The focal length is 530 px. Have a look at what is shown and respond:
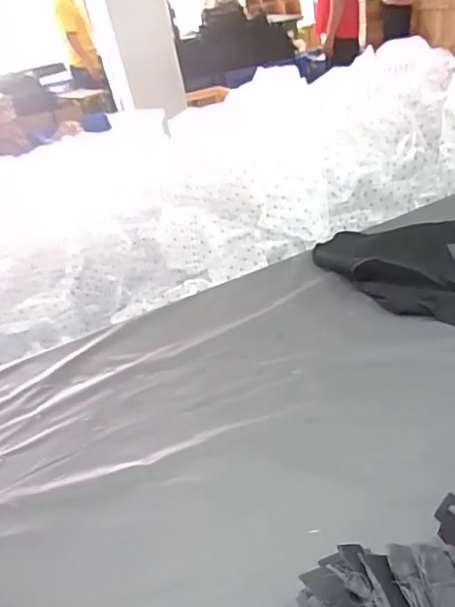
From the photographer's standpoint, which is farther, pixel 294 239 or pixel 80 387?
pixel 294 239

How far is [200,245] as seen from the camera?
1598mm

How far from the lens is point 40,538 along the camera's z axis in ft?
2.328

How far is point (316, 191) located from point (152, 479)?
1034mm

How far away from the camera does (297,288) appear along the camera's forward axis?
4.196 ft

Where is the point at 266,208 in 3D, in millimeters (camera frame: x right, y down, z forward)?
(122, -244, 1578)

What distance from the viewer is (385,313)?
107.3 centimetres

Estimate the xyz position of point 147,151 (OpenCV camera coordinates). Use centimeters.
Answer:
(-25.3, -49.2, 209.2)

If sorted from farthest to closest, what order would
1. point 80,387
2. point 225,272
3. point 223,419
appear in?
point 225,272 → point 80,387 → point 223,419

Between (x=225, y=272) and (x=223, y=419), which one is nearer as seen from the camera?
(x=223, y=419)

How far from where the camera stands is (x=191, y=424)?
88.7 cm

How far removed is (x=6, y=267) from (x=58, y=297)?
307 millimetres

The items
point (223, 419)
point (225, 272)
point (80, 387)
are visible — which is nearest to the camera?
point (223, 419)

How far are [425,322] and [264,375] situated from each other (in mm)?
338

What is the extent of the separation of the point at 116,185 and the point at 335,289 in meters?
1.089

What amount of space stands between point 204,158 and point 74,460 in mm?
1370

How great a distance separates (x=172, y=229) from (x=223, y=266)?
0.184 m

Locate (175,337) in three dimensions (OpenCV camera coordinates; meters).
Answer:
(-0.101, 0.081, 1.155)

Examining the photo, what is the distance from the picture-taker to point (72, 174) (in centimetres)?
208.6

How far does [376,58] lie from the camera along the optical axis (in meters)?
2.579

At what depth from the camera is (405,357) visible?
0.929m

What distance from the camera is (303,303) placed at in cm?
119.5

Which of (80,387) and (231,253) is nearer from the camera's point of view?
(80,387)
